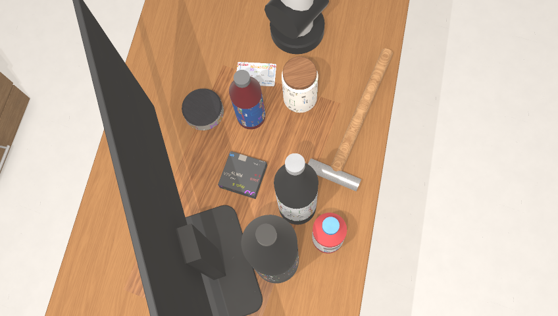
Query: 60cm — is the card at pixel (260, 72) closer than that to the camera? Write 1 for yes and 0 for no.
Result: 0
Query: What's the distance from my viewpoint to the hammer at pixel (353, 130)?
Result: Approximately 113.0cm
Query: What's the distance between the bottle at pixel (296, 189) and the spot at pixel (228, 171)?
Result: Approximately 25.5cm
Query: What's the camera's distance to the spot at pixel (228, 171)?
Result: Approximately 111.3cm
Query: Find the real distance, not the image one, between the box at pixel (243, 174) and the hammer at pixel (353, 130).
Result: Approximately 24.4cm
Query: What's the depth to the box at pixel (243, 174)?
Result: Approximately 111.0cm
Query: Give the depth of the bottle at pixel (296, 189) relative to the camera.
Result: Approximately 89.5cm
